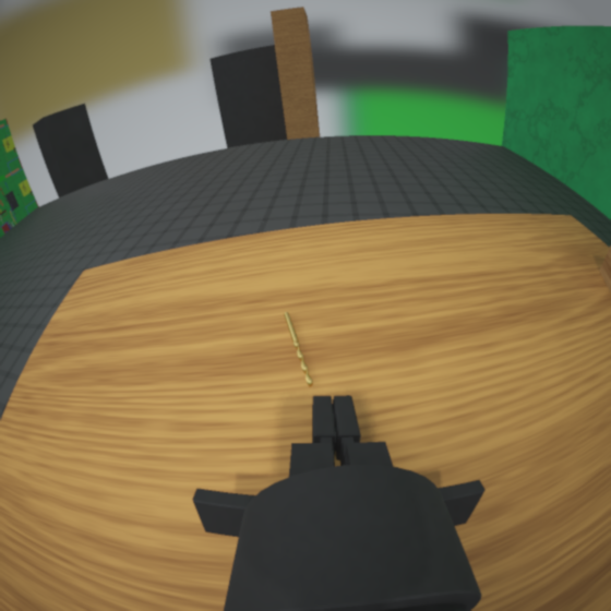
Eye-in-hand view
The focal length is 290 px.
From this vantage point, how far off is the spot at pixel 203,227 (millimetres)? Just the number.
331

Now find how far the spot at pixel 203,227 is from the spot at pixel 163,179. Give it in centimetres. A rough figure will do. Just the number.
35

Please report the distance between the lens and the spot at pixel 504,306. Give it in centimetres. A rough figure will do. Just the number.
19

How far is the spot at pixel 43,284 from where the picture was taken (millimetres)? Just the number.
300

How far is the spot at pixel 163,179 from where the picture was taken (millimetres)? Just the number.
559

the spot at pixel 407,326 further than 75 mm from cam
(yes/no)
Yes.

